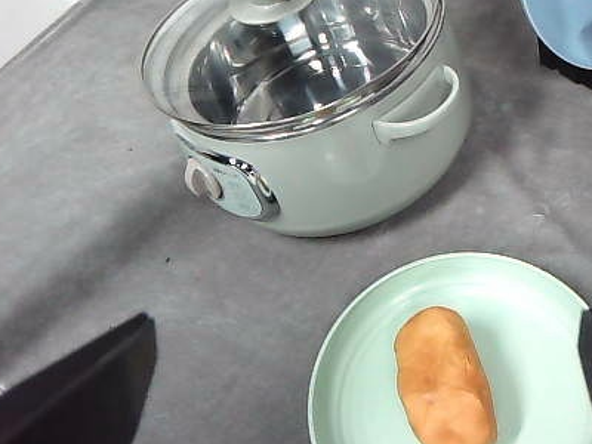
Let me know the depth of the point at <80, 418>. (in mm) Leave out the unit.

102

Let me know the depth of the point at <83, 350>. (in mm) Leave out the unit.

113

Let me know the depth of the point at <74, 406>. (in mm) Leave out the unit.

101

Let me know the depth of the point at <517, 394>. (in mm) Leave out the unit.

432

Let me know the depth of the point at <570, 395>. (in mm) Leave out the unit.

417

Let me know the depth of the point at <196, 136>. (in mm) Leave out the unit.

514

